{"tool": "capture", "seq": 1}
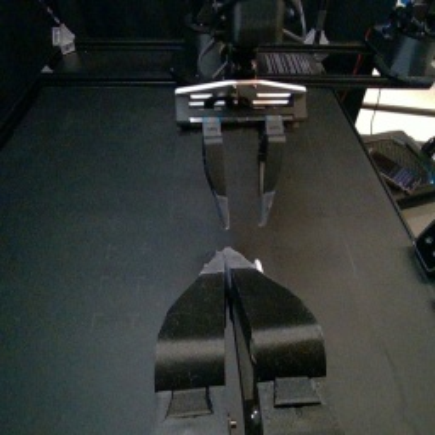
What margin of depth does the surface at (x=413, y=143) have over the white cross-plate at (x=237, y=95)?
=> 61.8 centimeters
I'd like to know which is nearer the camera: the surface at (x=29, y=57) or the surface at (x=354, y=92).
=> The surface at (x=29, y=57)
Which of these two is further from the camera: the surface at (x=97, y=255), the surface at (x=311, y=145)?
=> The surface at (x=311, y=145)
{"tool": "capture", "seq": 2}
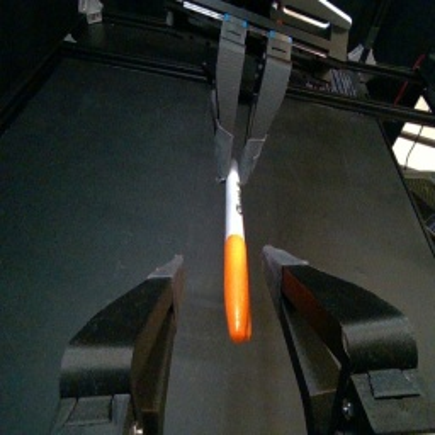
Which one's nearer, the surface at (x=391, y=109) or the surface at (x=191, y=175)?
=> The surface at (x=191, y=175)
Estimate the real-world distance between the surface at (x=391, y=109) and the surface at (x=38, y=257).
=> 74.2 centimeters
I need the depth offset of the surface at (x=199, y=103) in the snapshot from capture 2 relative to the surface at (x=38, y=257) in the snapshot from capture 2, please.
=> 21.5 centimeters
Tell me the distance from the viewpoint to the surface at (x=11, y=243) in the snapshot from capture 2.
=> 34.0 centimeters
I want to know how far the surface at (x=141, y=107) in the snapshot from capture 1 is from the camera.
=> 59.4 centimeters
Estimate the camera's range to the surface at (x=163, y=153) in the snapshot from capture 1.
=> 51.2 centimeters
